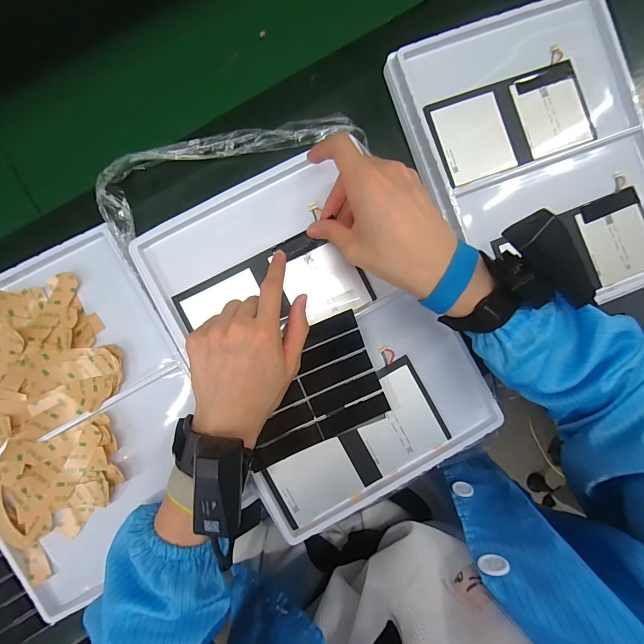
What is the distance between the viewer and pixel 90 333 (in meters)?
0.332

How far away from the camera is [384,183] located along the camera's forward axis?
247mm

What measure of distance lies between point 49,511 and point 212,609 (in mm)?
187

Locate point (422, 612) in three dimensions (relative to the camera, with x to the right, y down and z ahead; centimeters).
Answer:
(6.5, 19.0, 22.4)

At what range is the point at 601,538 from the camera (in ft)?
0.905

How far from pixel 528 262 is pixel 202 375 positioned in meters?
0.253

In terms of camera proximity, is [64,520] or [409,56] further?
[409,56]

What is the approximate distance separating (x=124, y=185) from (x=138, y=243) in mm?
79

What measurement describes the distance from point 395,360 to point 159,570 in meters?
0.262

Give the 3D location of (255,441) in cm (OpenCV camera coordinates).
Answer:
(-5.7, 10.1, 28.3)

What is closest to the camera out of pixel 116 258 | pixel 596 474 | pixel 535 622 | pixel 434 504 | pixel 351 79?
pixel 535 622

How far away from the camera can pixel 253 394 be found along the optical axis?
0.890ft

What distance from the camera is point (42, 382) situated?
31.3 centimetres

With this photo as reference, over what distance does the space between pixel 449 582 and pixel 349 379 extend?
6.70 inches

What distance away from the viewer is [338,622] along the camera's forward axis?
0.879 ft

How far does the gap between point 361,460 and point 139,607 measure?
0.207 m

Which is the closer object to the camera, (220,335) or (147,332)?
(220,335)

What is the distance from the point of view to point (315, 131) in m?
0.342

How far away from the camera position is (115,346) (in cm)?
33.2

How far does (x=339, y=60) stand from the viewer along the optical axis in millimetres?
377

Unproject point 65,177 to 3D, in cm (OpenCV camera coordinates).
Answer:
(-27.7, -15.5, 35.7)

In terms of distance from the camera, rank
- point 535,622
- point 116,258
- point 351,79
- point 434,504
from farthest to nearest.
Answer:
point 434,504
point 351,79
point 116,258
point 535,622

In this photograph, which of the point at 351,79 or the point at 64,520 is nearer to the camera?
the point at 64,520
